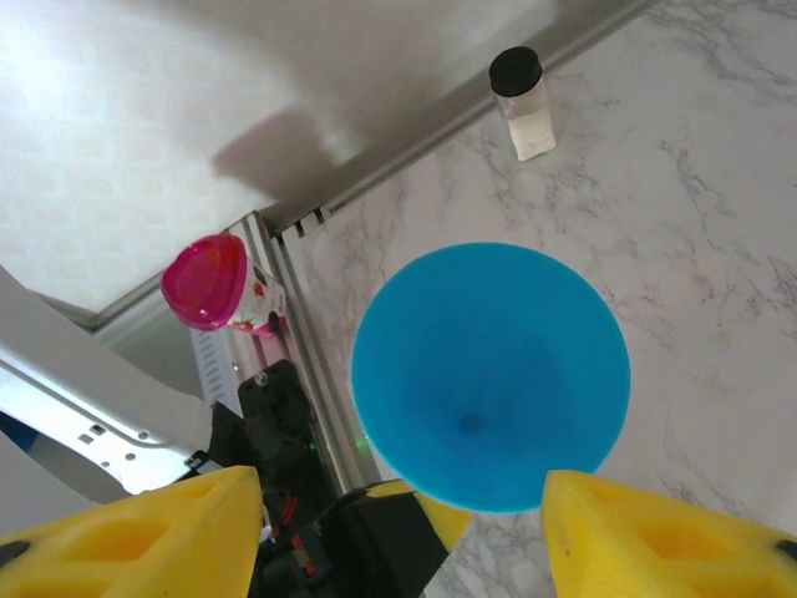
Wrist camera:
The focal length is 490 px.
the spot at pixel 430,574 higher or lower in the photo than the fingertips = lower
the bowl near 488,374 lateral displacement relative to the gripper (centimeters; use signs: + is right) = +2.6
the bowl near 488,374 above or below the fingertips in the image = above
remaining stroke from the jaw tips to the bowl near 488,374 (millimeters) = 55
